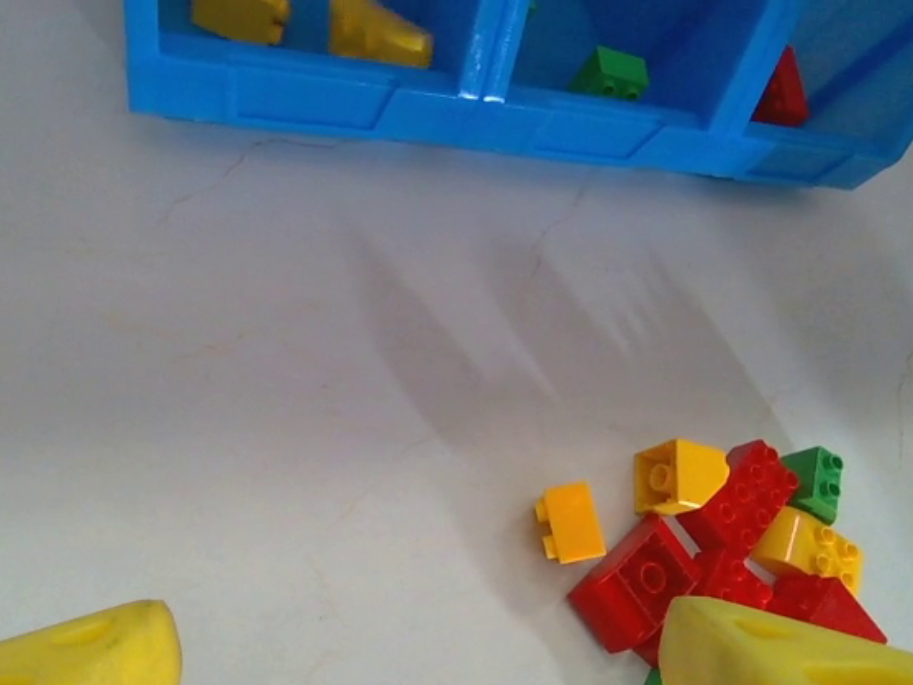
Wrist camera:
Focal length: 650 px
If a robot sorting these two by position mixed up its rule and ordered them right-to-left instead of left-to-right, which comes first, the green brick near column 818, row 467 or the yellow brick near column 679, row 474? the green brick
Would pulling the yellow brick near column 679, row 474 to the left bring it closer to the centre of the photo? yes
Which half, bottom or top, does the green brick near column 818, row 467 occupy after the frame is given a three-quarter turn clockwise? top
